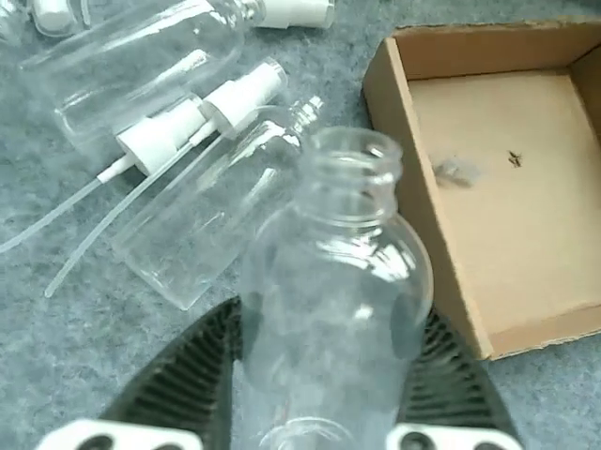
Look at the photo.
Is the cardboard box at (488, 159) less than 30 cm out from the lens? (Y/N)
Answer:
Y
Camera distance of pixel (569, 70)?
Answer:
Its depth is about 26.7 cm.
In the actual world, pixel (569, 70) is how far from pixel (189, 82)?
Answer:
Straight line: 23.2 cm.
